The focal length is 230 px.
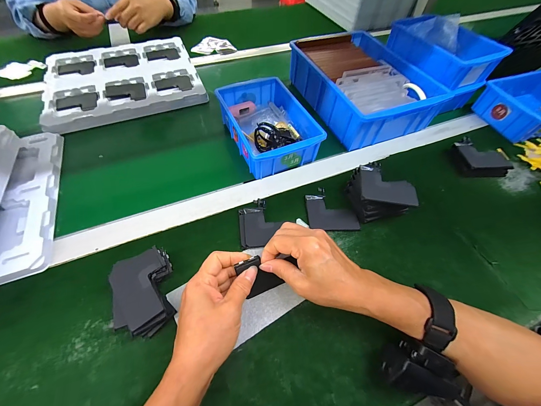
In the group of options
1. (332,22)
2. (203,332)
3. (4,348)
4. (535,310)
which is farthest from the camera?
(332,22)

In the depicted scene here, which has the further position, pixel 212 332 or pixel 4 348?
pixel 4 348

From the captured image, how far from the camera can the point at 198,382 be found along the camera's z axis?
0.20 meters

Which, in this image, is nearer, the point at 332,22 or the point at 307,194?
the point at 307,194

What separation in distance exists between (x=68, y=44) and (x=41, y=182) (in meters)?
0.55

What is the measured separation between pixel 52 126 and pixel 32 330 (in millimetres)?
362

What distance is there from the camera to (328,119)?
47.7 cm

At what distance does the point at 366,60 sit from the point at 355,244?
16.14 inches

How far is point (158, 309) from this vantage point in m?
0.26

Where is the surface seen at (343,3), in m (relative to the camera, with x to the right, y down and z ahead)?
(0.227, -0.621, 0.731)

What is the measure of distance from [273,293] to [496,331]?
0.751 feet

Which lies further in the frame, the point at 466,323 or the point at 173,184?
the point at 173,184

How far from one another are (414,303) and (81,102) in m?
0.67

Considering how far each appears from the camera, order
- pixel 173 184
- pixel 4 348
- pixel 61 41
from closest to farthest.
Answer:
pixel 4 348, pixel 173 184, pixel 61 41

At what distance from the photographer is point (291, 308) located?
0.29 meters

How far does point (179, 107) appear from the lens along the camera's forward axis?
1.649 ft

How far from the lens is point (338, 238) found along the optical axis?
346 mm

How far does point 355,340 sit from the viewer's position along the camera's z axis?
0.27 m

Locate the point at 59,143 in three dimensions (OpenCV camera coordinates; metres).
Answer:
(-0.382, -0.107, 0.422)

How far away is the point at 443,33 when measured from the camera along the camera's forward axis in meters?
0.48

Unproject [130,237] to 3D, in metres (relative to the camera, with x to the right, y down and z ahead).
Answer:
(-0.201, 0.050, 0.338)

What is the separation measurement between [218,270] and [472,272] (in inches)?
13.59

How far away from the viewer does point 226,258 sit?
263mm
